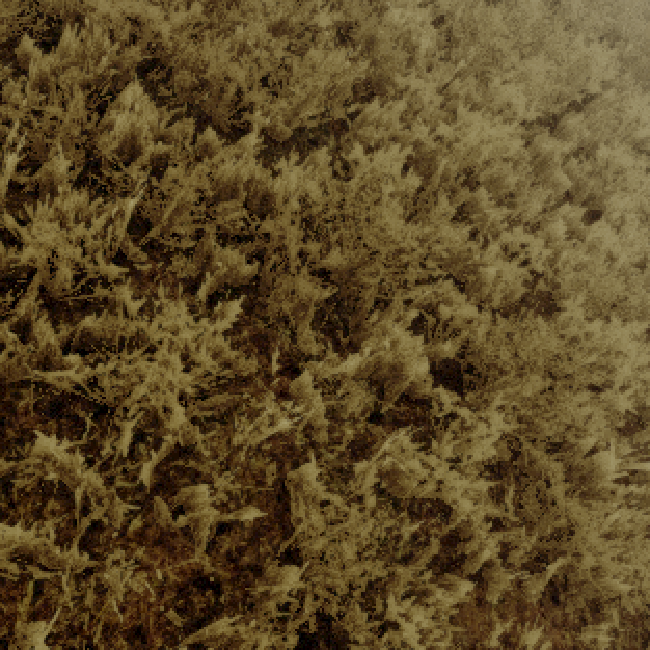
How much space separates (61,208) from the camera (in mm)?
3118

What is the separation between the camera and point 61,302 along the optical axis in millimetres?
3266

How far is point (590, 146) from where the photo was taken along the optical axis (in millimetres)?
5648

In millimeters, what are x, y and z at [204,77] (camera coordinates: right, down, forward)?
(-678, -1425, 3738)

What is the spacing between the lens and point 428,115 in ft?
15.2

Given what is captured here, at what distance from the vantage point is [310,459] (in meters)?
3.45

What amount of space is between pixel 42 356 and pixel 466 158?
9.65 feet

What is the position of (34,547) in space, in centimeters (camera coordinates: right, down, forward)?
(-106, 80, 272)

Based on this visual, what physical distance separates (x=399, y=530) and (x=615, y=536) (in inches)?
50.4

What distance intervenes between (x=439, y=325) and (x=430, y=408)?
0.48 m

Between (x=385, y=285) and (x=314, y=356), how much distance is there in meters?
0.59

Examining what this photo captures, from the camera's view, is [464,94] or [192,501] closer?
[192,501]

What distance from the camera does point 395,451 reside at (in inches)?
133

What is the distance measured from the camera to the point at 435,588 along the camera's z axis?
3.18 m

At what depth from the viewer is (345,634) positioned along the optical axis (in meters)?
3.14

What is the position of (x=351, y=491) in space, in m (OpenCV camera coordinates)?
(0.16, 0.81, 3.48)

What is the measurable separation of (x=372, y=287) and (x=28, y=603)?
6.80 ft

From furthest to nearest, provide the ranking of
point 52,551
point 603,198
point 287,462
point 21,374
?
point 603,198 > point 287,462 > point 21,374 > point 52,551

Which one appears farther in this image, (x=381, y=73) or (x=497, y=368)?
(x=381, y=73)

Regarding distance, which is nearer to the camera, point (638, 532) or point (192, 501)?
point (192, 501)

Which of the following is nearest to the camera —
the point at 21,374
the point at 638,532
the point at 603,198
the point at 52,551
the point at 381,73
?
the point at 52,551

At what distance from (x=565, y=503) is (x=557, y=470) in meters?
0.47

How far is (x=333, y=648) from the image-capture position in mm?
3134
